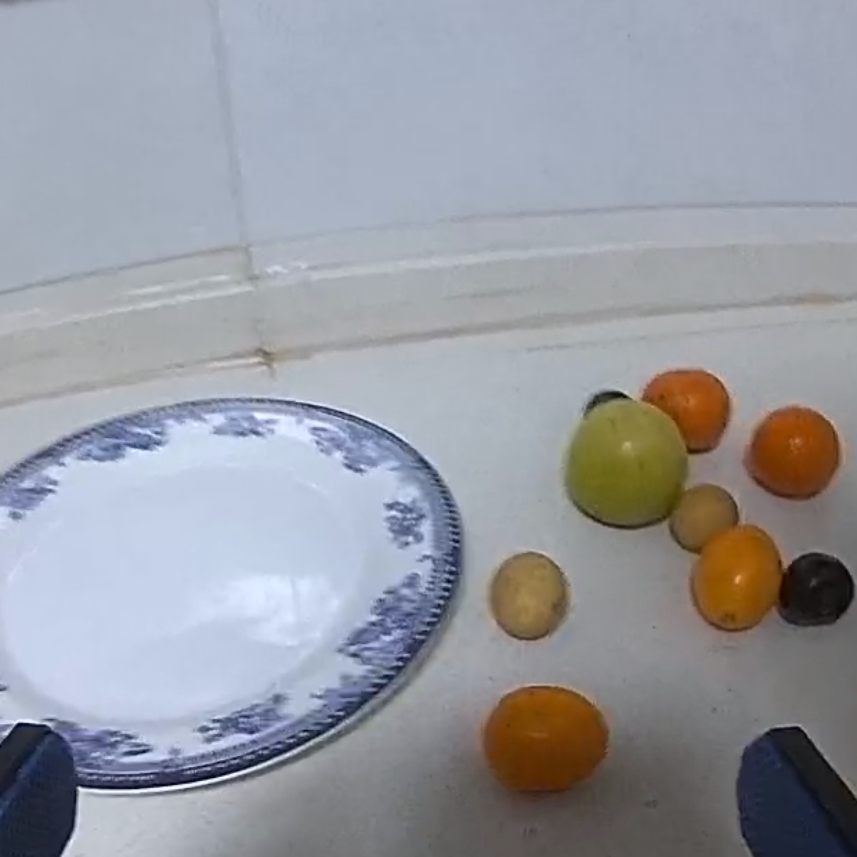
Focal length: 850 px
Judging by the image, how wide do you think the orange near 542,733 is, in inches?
1.4 in
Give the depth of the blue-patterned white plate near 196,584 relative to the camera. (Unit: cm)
31.6 cm
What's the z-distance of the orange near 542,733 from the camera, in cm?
22.5 cm
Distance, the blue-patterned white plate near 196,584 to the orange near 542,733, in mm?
151 mm
